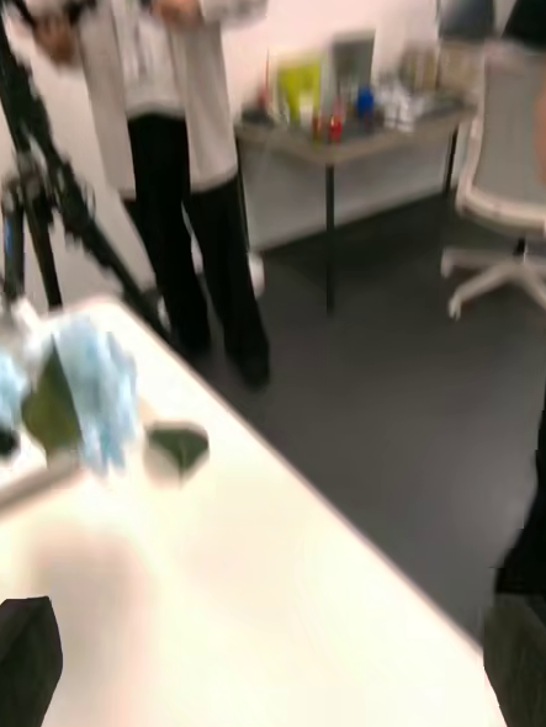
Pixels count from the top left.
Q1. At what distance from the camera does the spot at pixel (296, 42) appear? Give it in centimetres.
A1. About 228.3 centimetres

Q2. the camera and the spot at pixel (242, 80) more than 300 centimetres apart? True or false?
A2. False

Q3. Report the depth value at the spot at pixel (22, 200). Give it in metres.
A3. About 1.010 metres

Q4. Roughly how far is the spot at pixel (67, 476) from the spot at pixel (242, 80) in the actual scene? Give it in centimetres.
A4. About 218.2 centimetres

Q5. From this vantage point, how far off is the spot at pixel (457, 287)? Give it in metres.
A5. About 2.307 metres

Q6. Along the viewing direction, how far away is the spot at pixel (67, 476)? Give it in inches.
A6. About 24.4 inches

